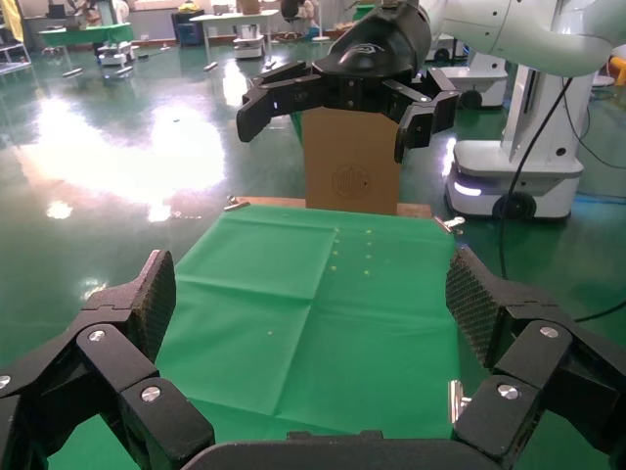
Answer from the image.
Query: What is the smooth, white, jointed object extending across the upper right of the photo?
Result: It is part of a robotic arm.
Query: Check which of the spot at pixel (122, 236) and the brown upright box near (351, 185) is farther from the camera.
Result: the spot at pixel (122, 236)
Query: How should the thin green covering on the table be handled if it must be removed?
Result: Release the clamps, then lift it gently.
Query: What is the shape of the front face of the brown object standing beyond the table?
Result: Its front face is rectangular.
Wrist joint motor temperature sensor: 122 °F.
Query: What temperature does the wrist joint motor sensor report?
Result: 122 °F.
